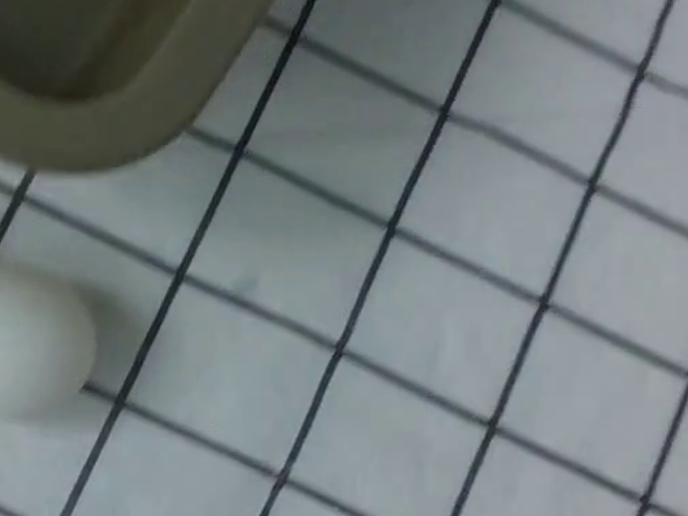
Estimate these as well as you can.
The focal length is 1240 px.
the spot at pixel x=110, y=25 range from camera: 338 millimetres
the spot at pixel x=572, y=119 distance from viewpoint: 377 millimetres
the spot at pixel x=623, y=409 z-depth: 363 millimetres
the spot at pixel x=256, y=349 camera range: 335 millimetres
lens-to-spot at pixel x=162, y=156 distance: 338 millimetres
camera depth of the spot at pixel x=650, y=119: 385 millimetres
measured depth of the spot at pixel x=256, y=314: 337 millimetres
